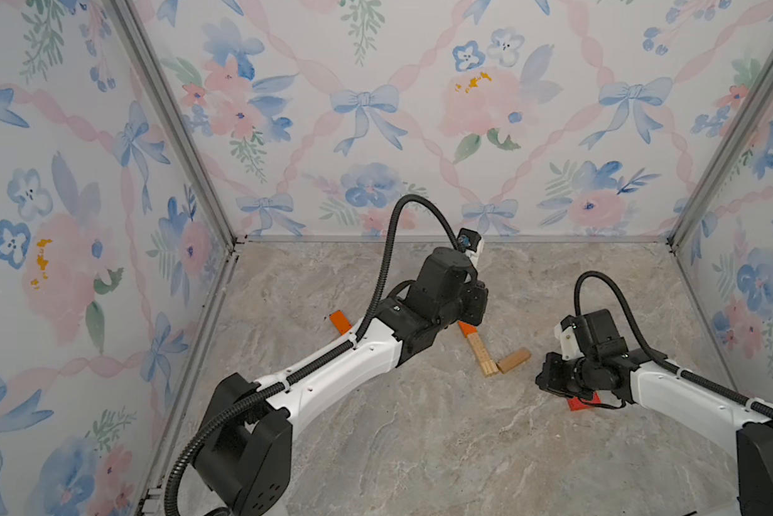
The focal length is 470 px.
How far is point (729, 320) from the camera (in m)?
1.069
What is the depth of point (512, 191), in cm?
116.1
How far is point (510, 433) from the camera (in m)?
0.910
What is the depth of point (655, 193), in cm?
116.3
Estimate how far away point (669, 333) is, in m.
1.064
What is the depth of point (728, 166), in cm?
105.5
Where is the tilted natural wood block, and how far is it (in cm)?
(514, 359), 100.4 cm
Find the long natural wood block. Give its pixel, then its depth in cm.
(484, 357), 100.3 cm
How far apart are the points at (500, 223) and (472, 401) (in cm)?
50.8
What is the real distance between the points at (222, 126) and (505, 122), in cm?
61.3
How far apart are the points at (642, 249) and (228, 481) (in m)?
1.108
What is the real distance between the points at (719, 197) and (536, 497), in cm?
81.7
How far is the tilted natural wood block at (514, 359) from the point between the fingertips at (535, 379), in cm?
9.0
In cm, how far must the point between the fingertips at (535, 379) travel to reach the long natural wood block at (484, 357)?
12.5
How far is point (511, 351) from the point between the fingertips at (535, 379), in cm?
11.2
